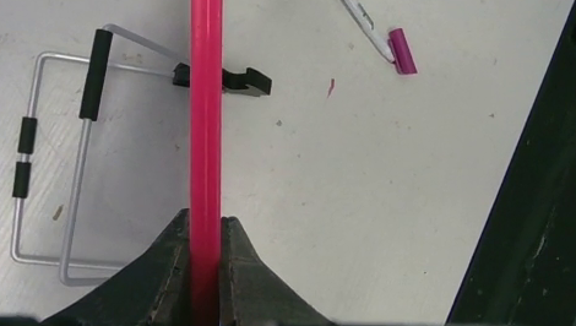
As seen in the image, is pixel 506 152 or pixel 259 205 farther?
pixel 506 152

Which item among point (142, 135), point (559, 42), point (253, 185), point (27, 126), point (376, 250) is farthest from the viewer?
point (559, 42)

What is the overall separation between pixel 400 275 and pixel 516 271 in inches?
4.88

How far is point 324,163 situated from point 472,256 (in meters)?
0.171

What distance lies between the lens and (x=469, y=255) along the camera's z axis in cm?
50.5

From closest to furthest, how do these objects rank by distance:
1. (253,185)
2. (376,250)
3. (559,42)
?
(253,185)
(376,250)
(559,42)

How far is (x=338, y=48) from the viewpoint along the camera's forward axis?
0.458 m

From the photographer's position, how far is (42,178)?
0.368 metres

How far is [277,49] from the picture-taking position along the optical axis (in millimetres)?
437

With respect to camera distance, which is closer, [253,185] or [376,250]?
[253,185]

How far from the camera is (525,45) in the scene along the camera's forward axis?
530 mm

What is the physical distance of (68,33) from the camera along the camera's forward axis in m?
0.376

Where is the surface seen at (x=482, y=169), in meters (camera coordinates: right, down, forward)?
(0.177, 0.006, 0.510)

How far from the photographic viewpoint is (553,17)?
544 mm

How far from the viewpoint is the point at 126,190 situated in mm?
391

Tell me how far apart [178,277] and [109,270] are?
0.316 meters

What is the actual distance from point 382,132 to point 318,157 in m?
0.065

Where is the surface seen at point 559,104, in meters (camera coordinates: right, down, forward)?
(0.261, -0.056, 0.543)

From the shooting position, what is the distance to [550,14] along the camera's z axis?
543mm

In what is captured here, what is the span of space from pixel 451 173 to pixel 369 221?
0.305 ft

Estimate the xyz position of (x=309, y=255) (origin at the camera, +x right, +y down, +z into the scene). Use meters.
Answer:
(0.017, 0.077, 0.447)

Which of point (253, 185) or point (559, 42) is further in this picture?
point (559, 42)

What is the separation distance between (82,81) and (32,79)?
3.5cm
